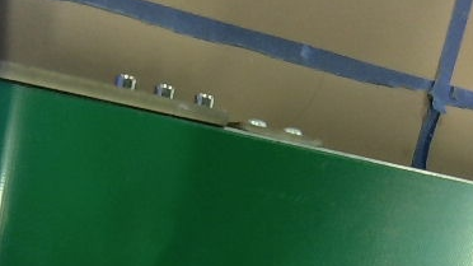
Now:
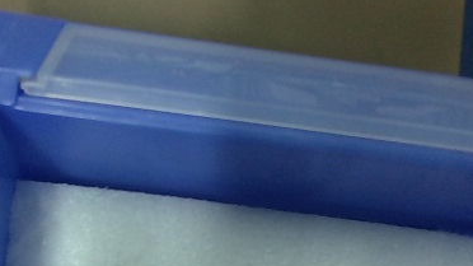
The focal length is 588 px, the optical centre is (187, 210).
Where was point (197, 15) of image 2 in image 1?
out of view
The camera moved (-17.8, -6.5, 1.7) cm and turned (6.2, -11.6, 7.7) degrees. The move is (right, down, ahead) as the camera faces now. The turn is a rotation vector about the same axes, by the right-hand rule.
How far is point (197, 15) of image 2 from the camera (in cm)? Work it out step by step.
Match in image 1: out of view, so can't triangulate
Estimated depth ≈ 22.2 cm
